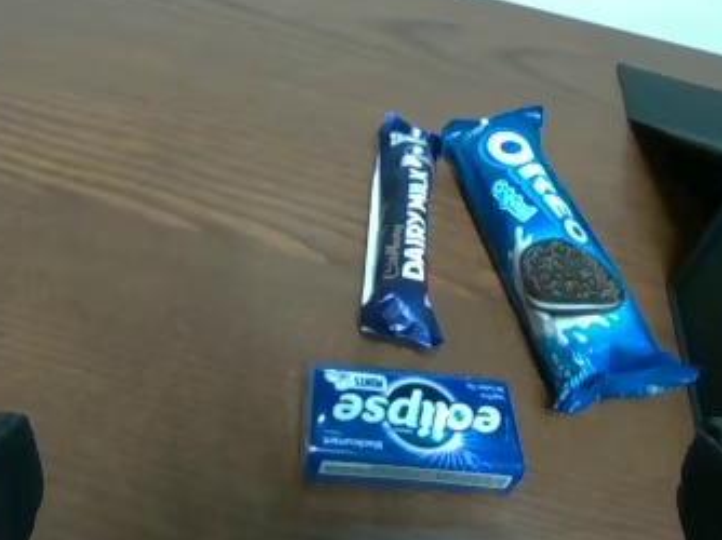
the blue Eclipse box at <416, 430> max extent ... 8 centimetres
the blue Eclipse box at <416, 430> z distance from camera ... 25 centimetres
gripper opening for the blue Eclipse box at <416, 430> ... 4 centimetres
